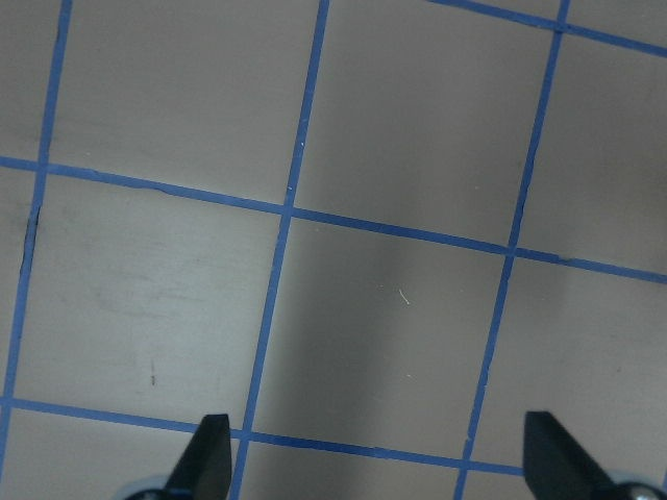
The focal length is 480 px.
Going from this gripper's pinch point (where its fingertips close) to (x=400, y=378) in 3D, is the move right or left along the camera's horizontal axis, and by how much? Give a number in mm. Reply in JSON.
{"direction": "right", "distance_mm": 55}

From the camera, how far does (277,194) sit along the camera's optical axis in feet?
1.60

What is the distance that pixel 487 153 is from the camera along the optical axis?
50.4cm

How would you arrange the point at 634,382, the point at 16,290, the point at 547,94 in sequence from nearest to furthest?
the point at 16,290 → the point at 547,94 → the point at 634,382

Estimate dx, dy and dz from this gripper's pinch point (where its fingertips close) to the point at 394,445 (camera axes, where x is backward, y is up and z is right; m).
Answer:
(-0.359, -0.153, 0.049)

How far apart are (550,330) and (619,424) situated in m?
0.14

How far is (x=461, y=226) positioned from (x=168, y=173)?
304 mm

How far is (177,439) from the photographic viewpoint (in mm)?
499

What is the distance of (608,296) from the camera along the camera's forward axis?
20.78 inches

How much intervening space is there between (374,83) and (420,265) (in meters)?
0.19

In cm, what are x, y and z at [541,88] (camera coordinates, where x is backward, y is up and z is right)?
(-50.3, 16.9, 21.2)

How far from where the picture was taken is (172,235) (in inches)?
19.01

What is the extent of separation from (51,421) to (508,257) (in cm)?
50.1

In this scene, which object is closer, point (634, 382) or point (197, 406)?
point (197, 406)

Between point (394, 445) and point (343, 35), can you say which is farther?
point (394, 445)

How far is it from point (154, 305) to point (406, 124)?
0.32m

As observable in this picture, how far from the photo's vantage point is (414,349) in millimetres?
513

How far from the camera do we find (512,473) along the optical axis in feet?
1.75

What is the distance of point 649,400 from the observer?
0.54 meters

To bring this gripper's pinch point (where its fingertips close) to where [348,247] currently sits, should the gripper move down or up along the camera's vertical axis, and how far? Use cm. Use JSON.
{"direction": "up", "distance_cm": 6.0}

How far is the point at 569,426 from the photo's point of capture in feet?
1.76

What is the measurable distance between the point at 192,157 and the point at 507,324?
37.2cm

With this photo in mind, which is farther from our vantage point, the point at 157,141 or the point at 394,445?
the point at 394,445

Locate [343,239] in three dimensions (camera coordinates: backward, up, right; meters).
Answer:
(-0.498, 0.010, 0.005)

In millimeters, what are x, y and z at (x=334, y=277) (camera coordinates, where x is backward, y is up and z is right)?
(-500, -30, -4)

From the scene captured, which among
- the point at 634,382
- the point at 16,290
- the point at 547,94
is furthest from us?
the point at 634,382

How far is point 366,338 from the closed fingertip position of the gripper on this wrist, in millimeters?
349
